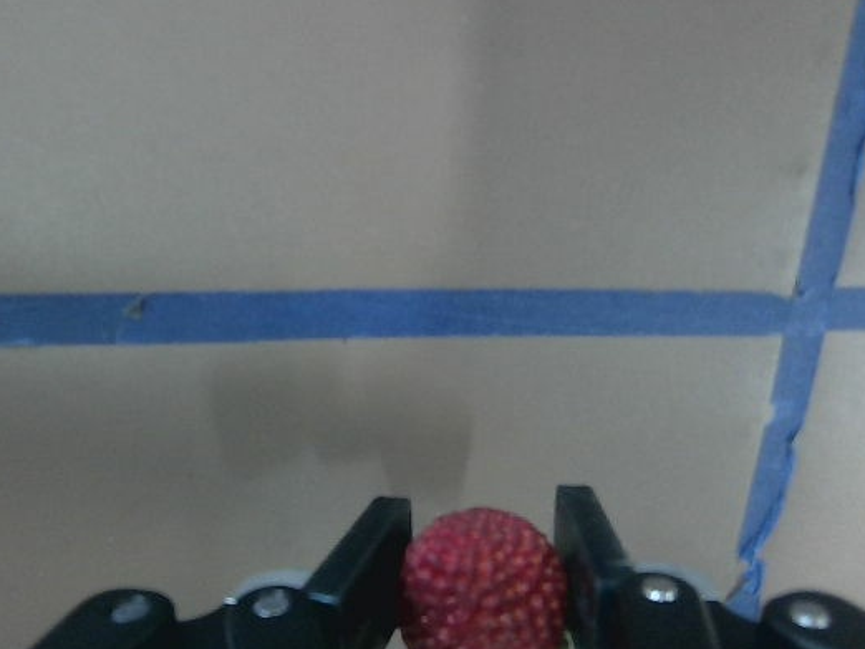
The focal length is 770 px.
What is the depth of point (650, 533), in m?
0.178
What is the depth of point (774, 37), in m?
0.145
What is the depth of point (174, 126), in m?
0.131
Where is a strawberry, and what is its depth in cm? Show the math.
Location: (483, 578)
Endpoints: (403, 600), (565, 600)
Size in pixels = 565 − 403 = 162 px
Physical size ≈ 2.7 cm
Depth = focal length × physical size ÷ size in pixels = 770 × 2.7 ÷ 162 = 12.8 cm
